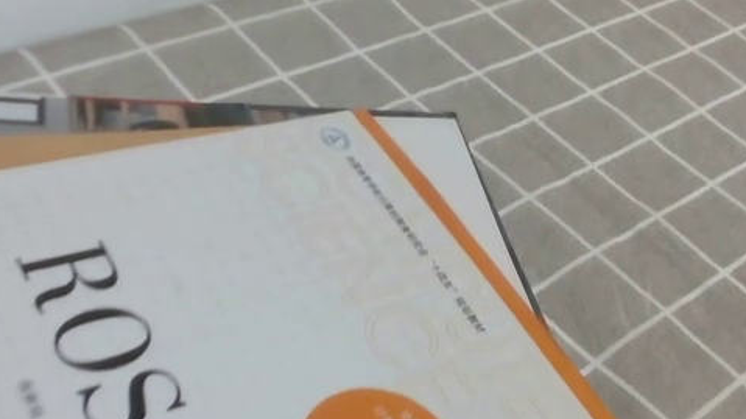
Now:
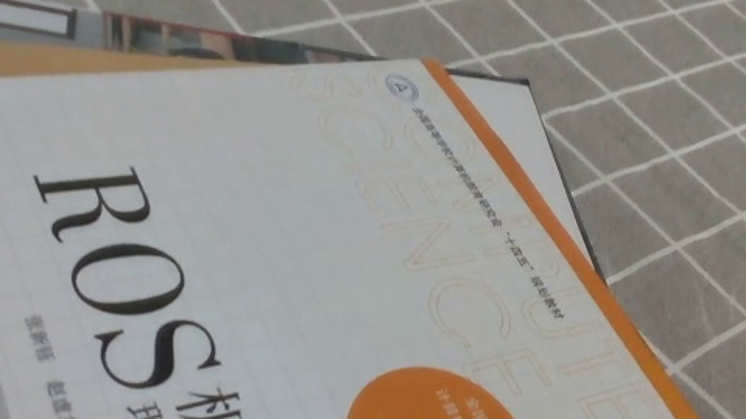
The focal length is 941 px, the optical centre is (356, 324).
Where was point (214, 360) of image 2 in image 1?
[179, 402]
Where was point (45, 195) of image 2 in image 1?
[28, 274]
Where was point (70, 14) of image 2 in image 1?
[39, 102]
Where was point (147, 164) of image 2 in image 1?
[112, 236]
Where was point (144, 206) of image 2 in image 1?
[111, 274]
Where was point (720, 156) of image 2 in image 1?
[636, 162]
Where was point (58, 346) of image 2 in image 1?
[47, 404]
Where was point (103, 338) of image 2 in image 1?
[84, 393]
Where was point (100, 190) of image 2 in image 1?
[74, 264]
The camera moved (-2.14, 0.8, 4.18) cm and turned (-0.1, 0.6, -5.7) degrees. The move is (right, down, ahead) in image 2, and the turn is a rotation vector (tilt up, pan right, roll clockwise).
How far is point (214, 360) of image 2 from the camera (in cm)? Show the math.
Match in image 1: (179, 402)
Lens distortion: small
Corrected for the turn = (179, 402) rotated by (0.1, -0.6, 5.7) degrees = (162, 382)
Parallax in x = 162 - 214 = -52 px
Pixels from centre = 162 - 356 = -194 px
Depth = (focal length · move right - pixels from centre · move ahead) / parallax = (941 · (-2.14) - (-194) · 4.18) / (-52) = (-2013.74 - (-810.92)) / (-52) = -1202.82 / (-52) = 23.1 cm
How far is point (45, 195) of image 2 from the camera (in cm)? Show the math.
Match in image 1: (28, 274)
Lens distortion: small
Corrected for the turn = (28, 274) rotated by (0.1, -0.6, 5.7) degrees = (24, 239)
Parallax in y = 239 - 195 = 44 px
Pixels from centre = 239 - 324 = -85 px
Depth = (focal length · move down - pixels from centre · move ahead) / parallax = (941 · 0.8 - (-85) · 4.18) / 44 = (752.8 - (-355.3)) / 44 = 1108.1 / 44 = 25.2 cm
